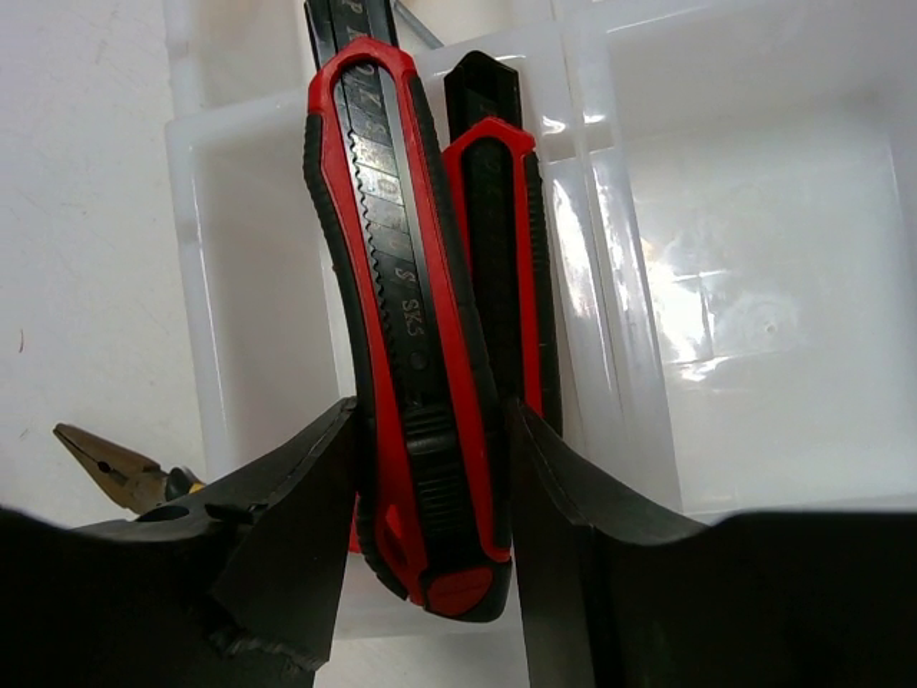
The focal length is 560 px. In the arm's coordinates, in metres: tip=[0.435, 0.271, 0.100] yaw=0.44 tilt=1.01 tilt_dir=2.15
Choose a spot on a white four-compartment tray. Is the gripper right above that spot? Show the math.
White four-compartment tray: pixel (727, 142)
Going straight down, the gripper lands at: (435, 414)
Gap right in the image ≈ 0.093 m
Gap up in the image ≈ 0.101 m
Image right, in the arm's axes = (cos(yaw), sin(yaw)) = (cos(0.44), sin(0.44)) = (0.905, 0.426)
Image up, in the arm's axes = (-sin(yaw), cos(yaw)) = (-0.426, 0.905)
Move = gap right * image right + gap up * image up = 0.093 * (0.905, 0.426) + 0.101 * (-0.426, 0.905) = (0.041, 0.131) m
Target = tip + move = (0.435, 0.271) + (0.041, 0.131) = (0.476, 0.402) m
Length of the move = sqrt(0.041^2 + 0.131^2) = 0.137 m
Lined up (within 0.02 m)? 0.137 >= 0.02, so no
